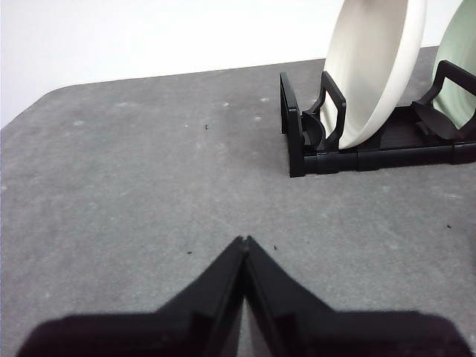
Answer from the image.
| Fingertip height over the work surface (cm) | 11.4 |
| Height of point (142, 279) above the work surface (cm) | 0.0 |
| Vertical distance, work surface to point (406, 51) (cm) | 13.0 |
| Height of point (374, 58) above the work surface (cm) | 9.5 |
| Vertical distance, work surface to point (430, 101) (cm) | 2.8 |
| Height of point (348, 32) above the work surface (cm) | 10.9 |
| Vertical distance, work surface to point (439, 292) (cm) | 0.0 |
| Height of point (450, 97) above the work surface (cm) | 3.1 |
